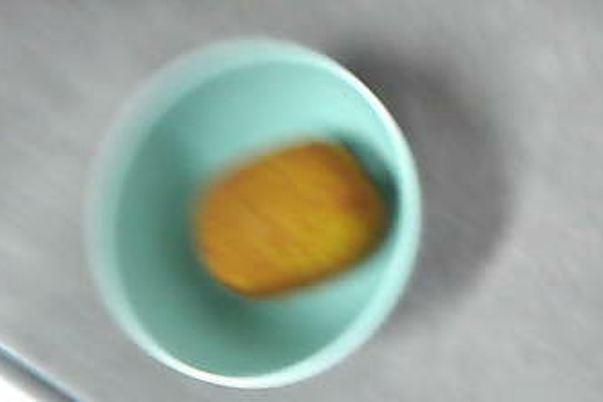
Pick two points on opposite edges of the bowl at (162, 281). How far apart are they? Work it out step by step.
True size ~ 12.1 cm
Edges: (254, 40), (254, 386)
Apparent size = 386 - 40 = 346 px
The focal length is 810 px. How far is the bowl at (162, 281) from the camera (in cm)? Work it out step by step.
Depth = focal length * true size / apparent size = 810 * 12.1 / 346 = 28.3 cm
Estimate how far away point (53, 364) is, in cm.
36.1
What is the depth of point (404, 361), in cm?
31.9
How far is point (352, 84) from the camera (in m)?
0.277
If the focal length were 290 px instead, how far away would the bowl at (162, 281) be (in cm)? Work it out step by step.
Depth = focal length * true size / apparent size = 290 * 12.1 / 346 = 10.1 cm
